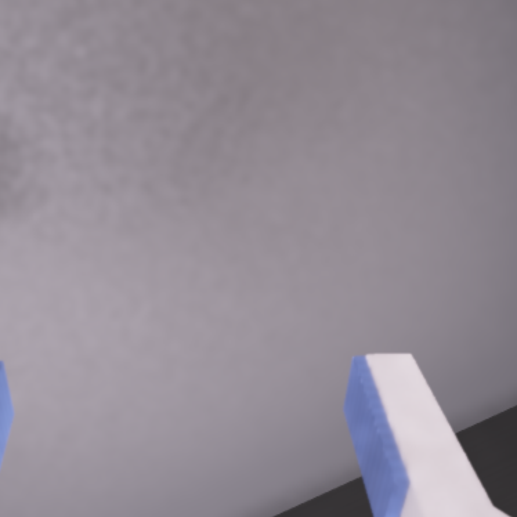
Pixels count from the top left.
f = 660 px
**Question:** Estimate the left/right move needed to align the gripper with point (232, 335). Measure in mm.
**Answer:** 16 millimeters to the right.

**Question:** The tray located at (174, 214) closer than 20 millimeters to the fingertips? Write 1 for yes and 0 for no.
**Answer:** 0

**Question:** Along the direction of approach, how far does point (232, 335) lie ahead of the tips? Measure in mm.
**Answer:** Approx. 59 millimeters.

